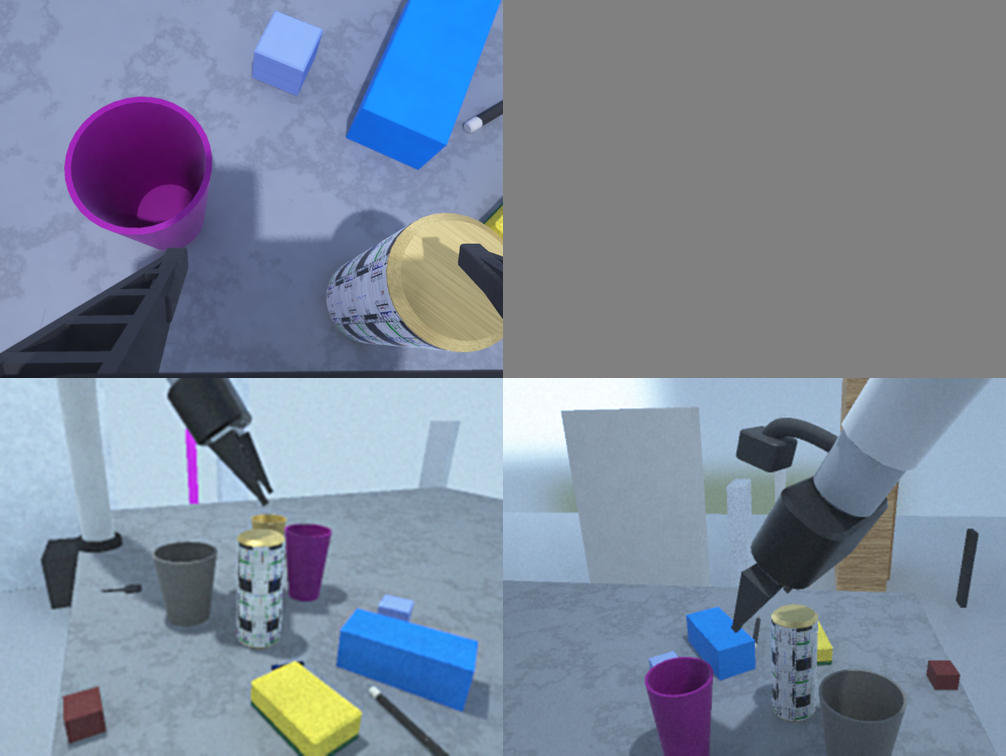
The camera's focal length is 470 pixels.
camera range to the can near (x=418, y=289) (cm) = 17.5
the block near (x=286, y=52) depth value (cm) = 31.4
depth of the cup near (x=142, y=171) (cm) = 29.0
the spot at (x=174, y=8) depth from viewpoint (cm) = 36.5
